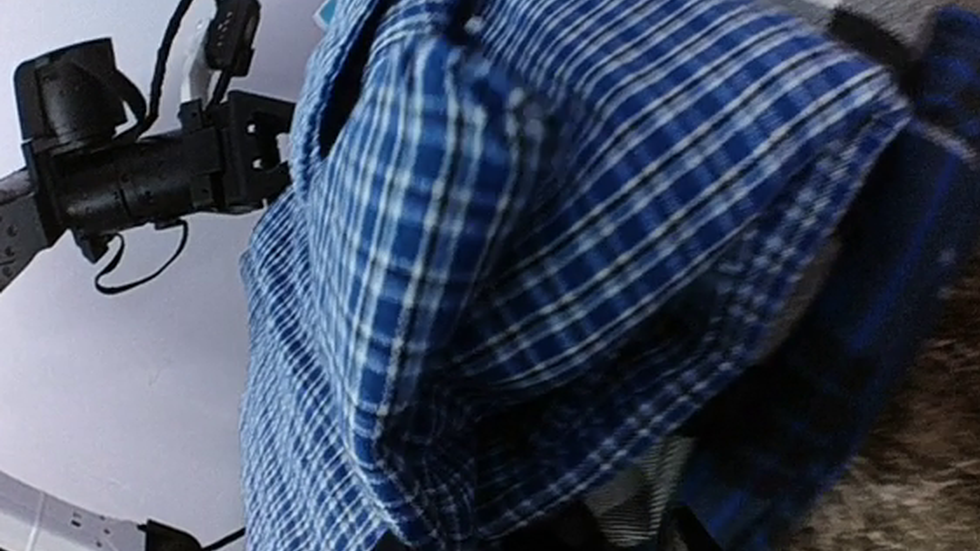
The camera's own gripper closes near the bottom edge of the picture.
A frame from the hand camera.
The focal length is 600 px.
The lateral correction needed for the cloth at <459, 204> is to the left.
